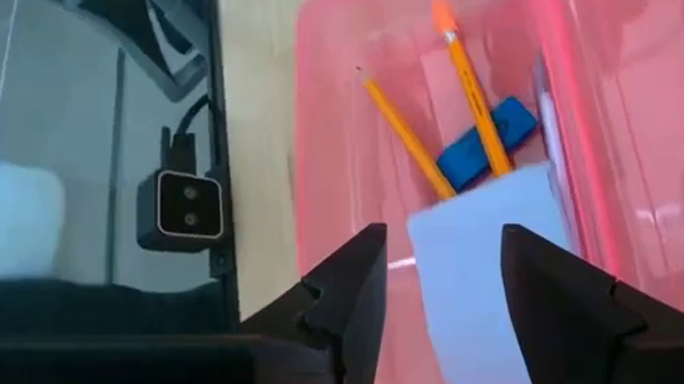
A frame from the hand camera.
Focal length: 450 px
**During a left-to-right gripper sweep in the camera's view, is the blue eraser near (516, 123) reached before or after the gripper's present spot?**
after

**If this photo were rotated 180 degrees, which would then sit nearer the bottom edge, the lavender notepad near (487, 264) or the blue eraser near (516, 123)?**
the blue eraser

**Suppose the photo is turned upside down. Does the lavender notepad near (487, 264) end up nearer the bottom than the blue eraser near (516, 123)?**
no

